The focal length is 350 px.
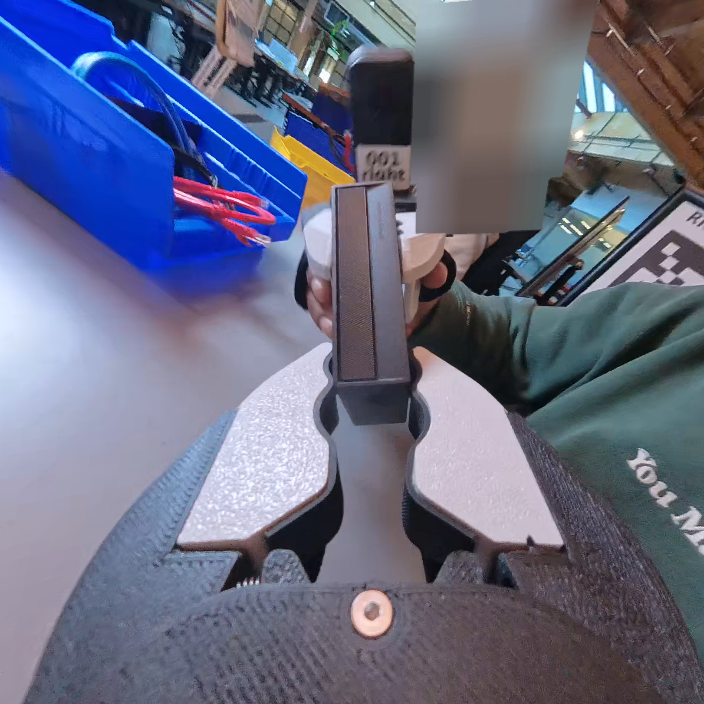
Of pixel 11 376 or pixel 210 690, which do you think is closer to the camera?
pixel 210 690

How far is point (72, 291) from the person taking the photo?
0.250m

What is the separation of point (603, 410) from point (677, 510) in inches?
4.01

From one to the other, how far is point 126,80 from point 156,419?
17.86 inches

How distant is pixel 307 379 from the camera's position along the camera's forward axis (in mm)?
106

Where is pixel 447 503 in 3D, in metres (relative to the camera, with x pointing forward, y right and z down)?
(0.067, 0.019, 0.031)

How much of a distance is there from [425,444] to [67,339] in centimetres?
23.2

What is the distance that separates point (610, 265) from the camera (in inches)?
27.78

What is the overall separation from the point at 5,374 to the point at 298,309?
0.814ft

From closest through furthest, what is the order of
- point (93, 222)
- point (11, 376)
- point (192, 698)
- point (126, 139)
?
point (192, 698) → point (11, 376) → point (126, 139) → point (93, 222)

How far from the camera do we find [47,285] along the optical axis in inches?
9.56

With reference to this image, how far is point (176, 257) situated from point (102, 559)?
277mm

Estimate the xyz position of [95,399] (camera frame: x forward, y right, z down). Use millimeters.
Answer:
(199, -138, 28)

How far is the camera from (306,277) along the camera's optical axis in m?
0.257

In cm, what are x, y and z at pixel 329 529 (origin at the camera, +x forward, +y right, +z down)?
(7.4, -0.4, 3.9)

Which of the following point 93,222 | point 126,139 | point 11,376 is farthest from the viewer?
point 93,222

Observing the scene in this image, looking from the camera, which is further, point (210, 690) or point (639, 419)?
point (639, 419)

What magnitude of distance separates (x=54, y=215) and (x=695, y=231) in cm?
91.6

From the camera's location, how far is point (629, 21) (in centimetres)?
378.1

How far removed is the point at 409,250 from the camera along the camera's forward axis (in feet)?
0.529

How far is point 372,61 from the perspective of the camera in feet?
0.722

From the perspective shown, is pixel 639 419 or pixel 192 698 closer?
pixel 192 698

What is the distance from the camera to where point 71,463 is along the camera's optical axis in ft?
0.554
